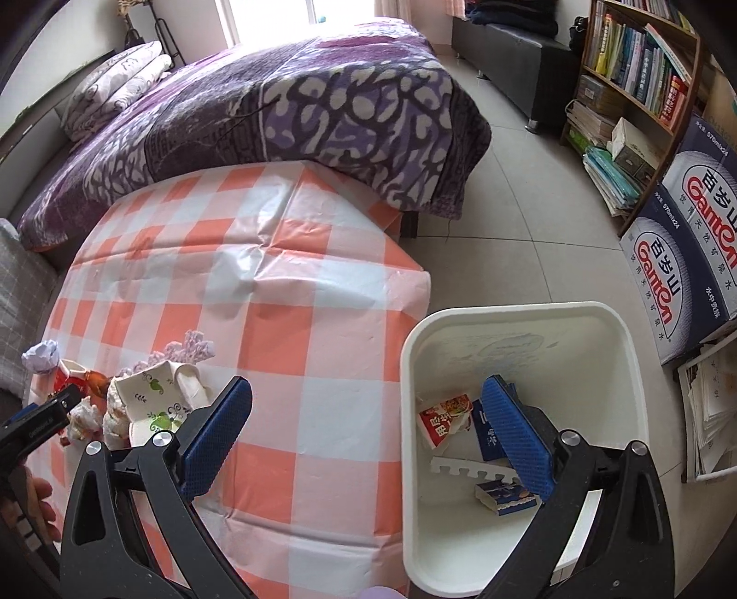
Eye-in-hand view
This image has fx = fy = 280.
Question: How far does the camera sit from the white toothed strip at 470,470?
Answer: Depth: 34.0 cm.

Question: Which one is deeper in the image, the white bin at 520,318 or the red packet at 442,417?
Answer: The farther one is the red packet.

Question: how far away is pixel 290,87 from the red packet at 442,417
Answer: Roughly 52.1 cm in a straight line.

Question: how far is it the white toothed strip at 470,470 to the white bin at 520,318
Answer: Somewhere around 26.5 cm.

